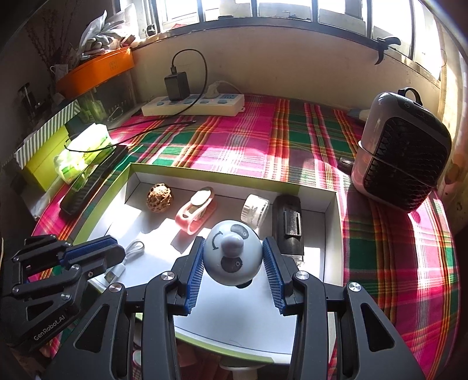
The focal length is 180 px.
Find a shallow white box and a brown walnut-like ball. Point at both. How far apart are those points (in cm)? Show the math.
Shallow white box: pixel (330, 204), depth ≈ 15.8 cm
Brown walnut-like ball: pixel (159, 197), depth ≈ 17.6 cm
Gap across the image ≈ 17.2 cm
Depth gap = 17.6 - 15.8 = 1.8 cm
Distance = √(gap across the image² + depth gap²) = √(17.2² + 1.8²) = 17.3 cm
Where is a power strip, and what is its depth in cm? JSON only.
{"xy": [194, 108], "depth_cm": 34.2}
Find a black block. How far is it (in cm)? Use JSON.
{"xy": [288, 225], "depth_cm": 14.6}
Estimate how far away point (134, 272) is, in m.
0.146
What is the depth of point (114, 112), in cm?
40.9
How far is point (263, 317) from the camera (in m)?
0.118
